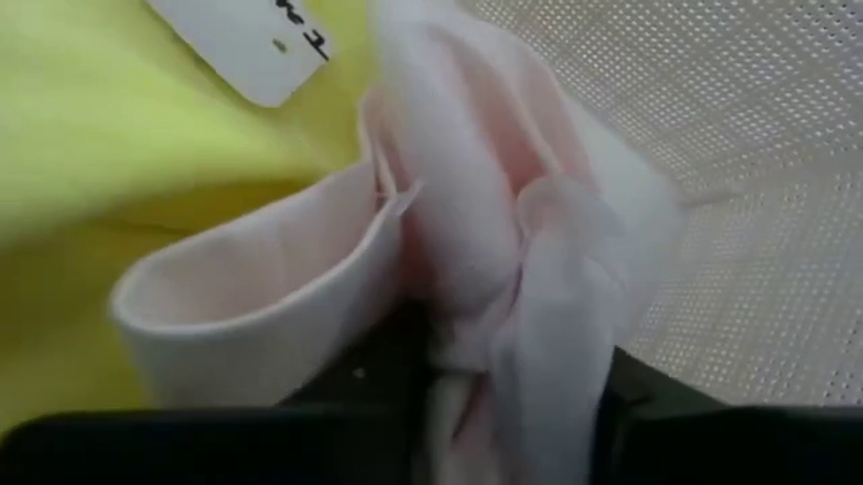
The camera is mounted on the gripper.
The pale pink garment near (499,229): offset from the fingertips, in the hand frame, in millimeters? Tell me briefly. Shift 2 millimetres right, 28 millimetres up and 12 millimetres back.
